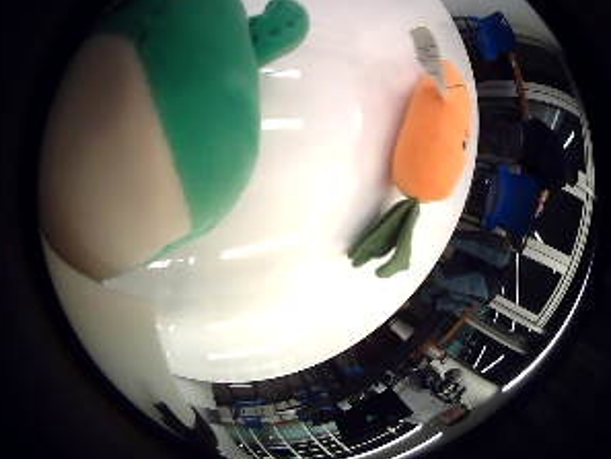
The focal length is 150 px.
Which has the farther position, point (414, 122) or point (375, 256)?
point (375, 256)

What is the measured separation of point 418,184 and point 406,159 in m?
0.019

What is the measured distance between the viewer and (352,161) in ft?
0.331

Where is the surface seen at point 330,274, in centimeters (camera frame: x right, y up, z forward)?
(2.1, -4.1, 13.8)

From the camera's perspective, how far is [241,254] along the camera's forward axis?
3.91 inches

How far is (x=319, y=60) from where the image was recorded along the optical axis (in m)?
0.061

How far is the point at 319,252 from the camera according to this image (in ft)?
0.401

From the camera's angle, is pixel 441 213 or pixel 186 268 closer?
pixel 186 268

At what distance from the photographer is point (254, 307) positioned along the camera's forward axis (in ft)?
0.401

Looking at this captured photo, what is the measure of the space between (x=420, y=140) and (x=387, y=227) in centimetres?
6.6

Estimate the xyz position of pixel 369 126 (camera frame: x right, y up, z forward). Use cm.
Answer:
(5.0, 7.7, 9.4)

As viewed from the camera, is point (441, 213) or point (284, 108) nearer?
point (284, 108)

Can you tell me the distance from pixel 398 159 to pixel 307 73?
0.089m

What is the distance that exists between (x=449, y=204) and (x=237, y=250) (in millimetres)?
313

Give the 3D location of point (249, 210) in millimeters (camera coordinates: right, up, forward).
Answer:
(-33, 10, 89)

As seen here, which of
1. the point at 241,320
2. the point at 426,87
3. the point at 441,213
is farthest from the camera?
the point at 441,213

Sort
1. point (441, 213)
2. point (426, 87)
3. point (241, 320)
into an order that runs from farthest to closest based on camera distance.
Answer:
point (441, 213)
point (241, 320)
point (426, 87)

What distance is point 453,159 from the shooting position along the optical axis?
66mm

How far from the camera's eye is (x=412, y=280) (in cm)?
23.5

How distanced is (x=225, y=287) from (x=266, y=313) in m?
0.046

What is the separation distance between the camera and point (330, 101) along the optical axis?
7.7 cm

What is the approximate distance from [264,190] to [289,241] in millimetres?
40

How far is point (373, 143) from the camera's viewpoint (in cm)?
10.1
